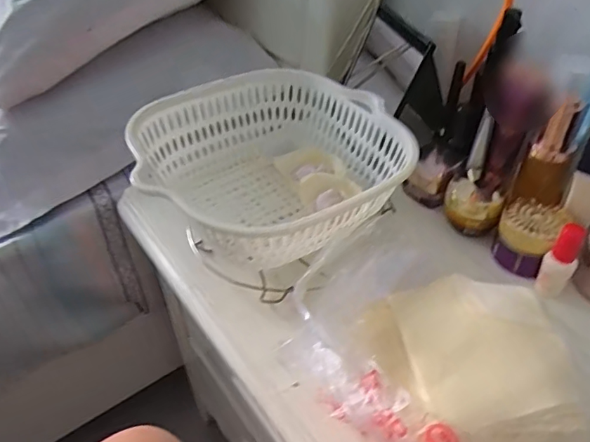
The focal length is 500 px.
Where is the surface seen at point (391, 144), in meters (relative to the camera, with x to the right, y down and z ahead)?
(0.083, -0.066, 0.433)

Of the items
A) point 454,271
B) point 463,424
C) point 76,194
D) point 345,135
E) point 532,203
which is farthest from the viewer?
point 76,194

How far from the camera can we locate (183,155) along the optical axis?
487 millimetres

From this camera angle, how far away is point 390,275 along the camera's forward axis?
36.8 centimetres

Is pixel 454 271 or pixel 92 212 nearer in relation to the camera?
pixel 454 271

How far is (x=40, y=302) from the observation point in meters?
0.57

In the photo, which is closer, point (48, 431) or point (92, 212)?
point (92, 212)

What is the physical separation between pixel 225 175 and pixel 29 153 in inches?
9.25

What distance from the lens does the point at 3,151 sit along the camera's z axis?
21.93 inches

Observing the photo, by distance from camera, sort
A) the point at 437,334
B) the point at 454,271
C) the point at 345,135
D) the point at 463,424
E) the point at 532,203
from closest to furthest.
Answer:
the point at 463,424, the point at 437,334, the point at 454,271, the point at 532,203, the point at 345,135

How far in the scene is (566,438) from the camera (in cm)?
28.8

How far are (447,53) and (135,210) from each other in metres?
0.39

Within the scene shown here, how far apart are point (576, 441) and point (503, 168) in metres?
0.26

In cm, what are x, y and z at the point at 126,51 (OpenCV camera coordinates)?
(-20.5, -20.6, 61.1)

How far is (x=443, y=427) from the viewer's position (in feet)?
0.93

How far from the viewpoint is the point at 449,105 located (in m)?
0.52

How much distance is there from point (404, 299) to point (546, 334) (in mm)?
90

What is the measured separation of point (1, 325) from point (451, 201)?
1.599 feet

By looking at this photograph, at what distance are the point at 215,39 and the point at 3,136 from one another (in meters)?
0.32

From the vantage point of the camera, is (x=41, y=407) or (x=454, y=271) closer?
(x=454, y=271)

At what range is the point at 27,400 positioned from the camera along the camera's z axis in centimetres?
64.9

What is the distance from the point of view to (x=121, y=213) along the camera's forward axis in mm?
534

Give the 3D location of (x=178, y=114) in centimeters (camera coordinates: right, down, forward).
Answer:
(-10.9, -10.0, 47.3)
